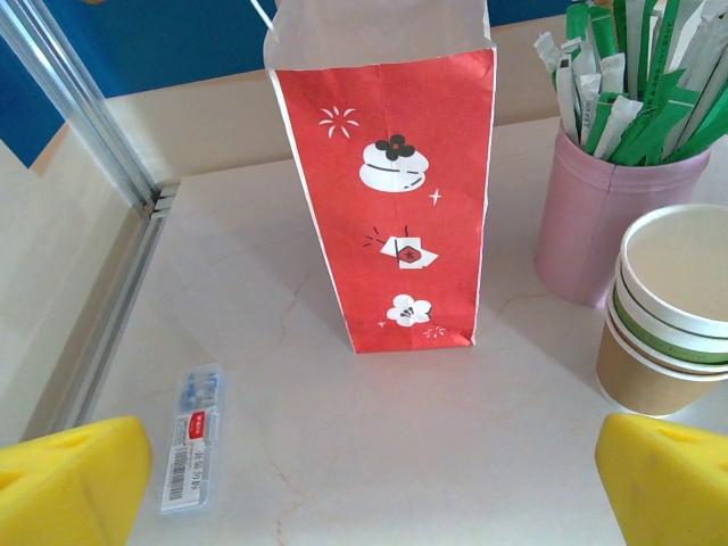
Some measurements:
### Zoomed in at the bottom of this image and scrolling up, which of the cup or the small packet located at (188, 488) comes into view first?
the small packet

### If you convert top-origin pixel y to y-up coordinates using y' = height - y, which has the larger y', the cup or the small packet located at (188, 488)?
the cup

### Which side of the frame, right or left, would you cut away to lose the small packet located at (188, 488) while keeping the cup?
left

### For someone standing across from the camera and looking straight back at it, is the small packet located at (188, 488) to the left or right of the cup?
right

